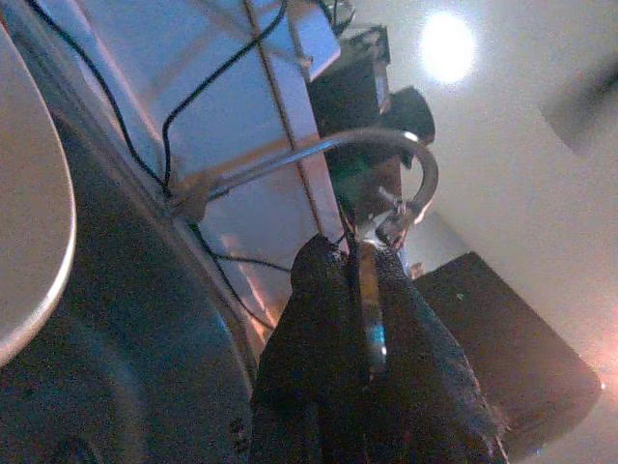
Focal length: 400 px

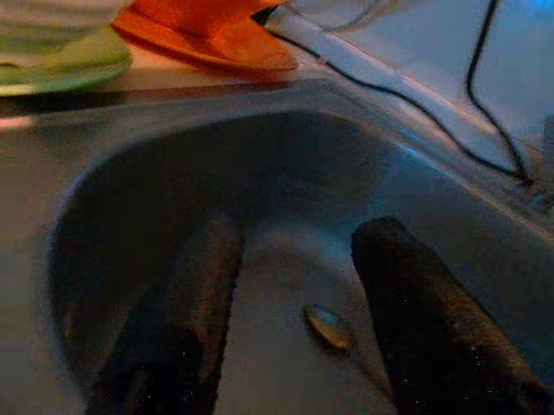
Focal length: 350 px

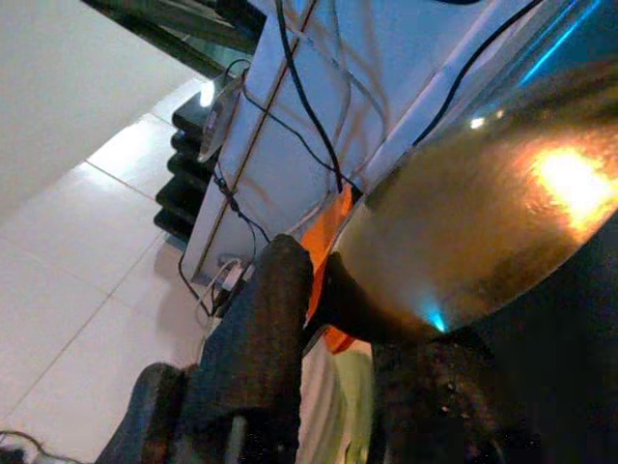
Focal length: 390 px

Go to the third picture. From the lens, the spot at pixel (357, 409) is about 252 millimeters away.
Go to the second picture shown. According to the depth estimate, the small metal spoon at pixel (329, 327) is 346 millimeters from the camera.
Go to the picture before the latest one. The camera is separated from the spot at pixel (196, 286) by 67 millimeters.
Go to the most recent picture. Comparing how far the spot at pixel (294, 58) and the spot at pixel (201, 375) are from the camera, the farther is the spot at pixel (294, 58).
